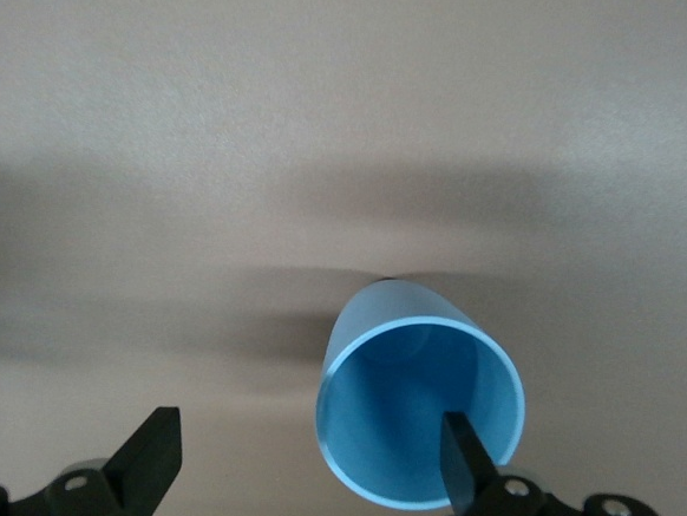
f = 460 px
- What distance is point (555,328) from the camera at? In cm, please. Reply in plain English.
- Looking through the camera, point (555,328) is about 27.3cm away.
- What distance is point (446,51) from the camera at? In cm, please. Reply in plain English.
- Looking through the camera, point (446,51) is about 24.0cm away.
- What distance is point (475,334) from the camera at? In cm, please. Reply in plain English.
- Looking through the camera, point (475,334) is about 16.5cm away.
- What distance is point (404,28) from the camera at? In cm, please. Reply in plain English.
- Looking through the camera, point (404,28) is about 23.8cm away.
